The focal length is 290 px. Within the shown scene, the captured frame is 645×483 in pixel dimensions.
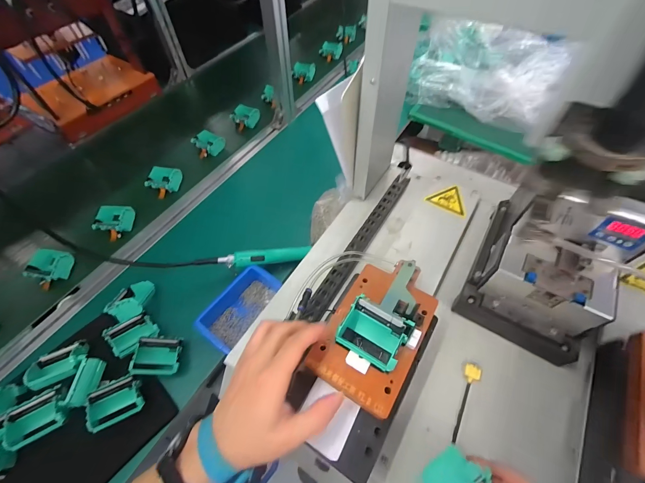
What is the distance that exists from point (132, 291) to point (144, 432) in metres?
0.251

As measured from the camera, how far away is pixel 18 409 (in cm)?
44.4

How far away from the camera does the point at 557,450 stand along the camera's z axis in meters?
0.337

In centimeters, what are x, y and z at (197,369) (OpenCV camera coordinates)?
(-21.8, 22.5, 51.3)

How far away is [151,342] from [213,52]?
1246 millimetres

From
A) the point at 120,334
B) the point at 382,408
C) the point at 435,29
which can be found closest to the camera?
the point at 382,408

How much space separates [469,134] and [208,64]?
3.095 feet

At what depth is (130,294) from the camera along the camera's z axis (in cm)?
58.3

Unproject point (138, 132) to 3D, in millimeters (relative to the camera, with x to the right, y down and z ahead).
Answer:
(-541, -322, 862)

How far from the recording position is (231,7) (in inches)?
46.67

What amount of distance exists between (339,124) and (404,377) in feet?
1.140

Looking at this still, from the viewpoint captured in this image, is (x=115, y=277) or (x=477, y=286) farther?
(x=115, y=277)

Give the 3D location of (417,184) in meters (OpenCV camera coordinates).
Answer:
(0.190, -0.115, 0.587)

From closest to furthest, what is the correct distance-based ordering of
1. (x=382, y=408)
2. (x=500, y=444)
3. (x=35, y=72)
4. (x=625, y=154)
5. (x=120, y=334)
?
(x=625, y=154) → (x=382, y=408) → (x=500, y=444) → (x=120, y=334) → (x=35, y=72)

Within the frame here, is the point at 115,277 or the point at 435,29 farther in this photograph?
the point at 435,29

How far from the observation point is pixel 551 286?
0.342m

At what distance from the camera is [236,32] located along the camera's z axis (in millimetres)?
1253

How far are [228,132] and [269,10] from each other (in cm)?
51.8

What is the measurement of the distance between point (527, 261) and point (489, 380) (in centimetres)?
16.3

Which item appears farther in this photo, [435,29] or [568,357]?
[435,29]

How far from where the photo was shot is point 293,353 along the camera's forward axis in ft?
0.902

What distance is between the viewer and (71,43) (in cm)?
83.8

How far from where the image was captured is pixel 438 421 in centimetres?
36.4
